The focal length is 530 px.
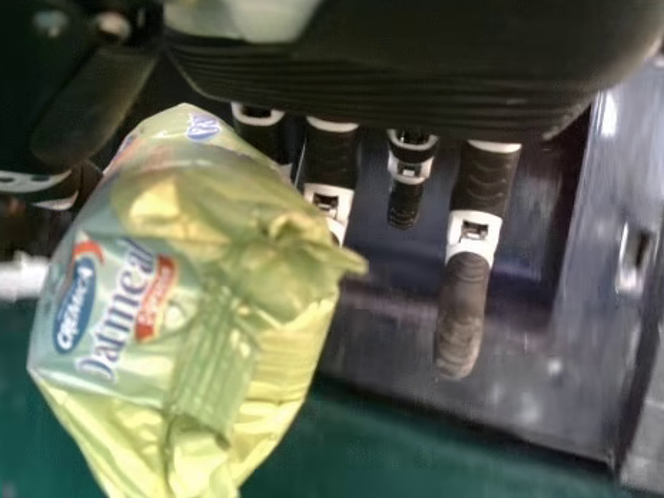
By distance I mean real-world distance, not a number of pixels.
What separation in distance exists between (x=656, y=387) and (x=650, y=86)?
0.380 feet

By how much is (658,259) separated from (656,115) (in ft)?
0.188

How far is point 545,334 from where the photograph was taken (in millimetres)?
195

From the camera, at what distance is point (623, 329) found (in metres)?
0.181

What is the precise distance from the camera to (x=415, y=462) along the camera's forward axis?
18.0cm

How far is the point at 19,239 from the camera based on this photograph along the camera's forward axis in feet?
0.999

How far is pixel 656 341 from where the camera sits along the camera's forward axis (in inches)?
6.14

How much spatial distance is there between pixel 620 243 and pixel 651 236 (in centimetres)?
1.2

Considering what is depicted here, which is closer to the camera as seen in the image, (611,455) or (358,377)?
(611,455)

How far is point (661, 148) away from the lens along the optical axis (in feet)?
0.582

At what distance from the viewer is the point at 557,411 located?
0.630 feet

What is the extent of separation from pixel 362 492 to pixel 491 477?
0.184ft

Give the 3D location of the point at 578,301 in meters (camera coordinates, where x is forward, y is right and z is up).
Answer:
(0.189, 0.094, -0.020)

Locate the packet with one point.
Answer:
(196, 335)

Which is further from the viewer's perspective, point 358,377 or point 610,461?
point 358,377

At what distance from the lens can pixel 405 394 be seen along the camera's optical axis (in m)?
0.222

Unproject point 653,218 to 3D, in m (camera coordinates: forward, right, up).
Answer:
(0.177, 0.120, 0.012)
